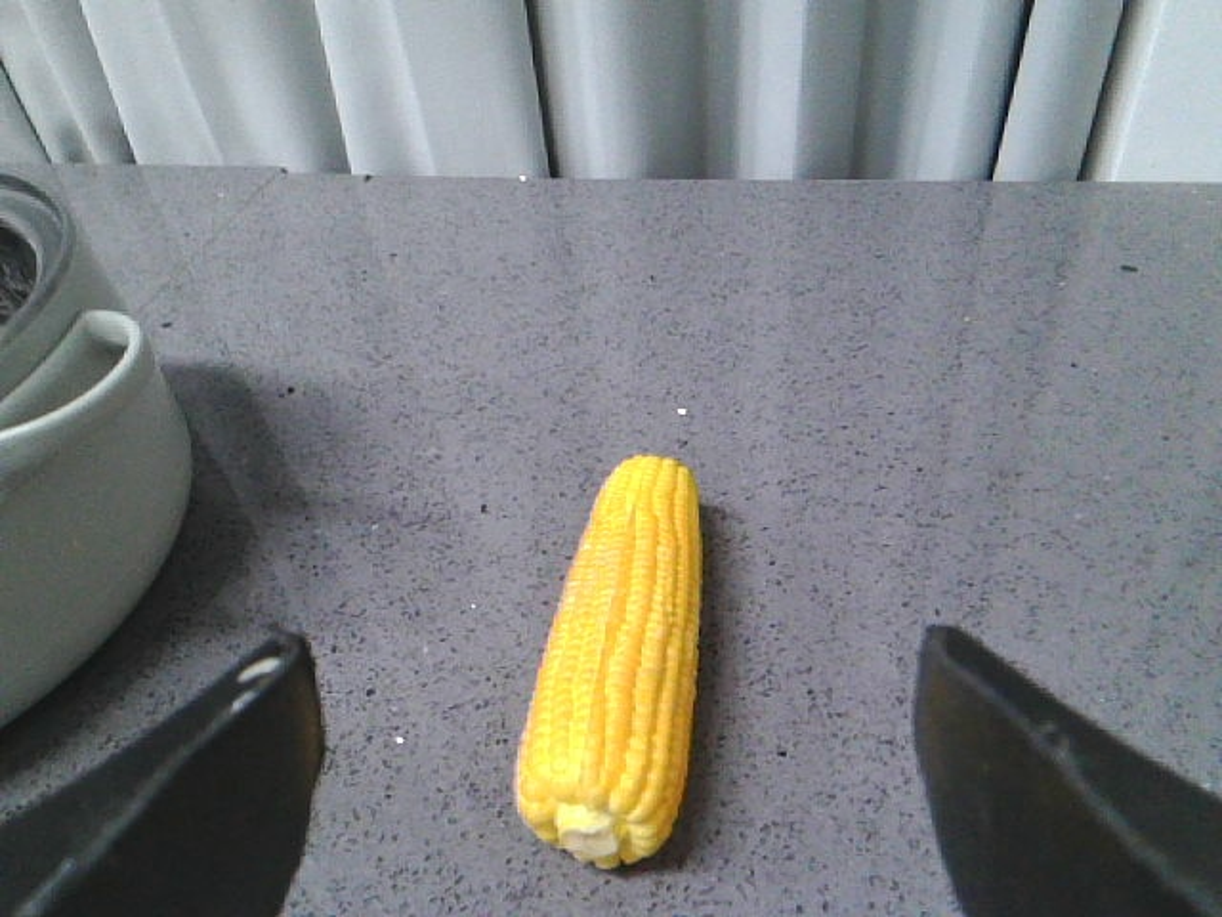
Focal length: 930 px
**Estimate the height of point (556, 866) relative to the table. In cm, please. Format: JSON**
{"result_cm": 0.0}

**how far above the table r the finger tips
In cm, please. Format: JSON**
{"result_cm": 18.7}

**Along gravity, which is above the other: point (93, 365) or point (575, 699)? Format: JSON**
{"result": "point (93, 365)"}

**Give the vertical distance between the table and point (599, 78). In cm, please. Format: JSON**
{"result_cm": 6.5}

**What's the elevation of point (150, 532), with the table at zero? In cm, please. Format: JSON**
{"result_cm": 3.9}

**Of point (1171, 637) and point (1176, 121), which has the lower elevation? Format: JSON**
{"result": "point (1171, 637)"}

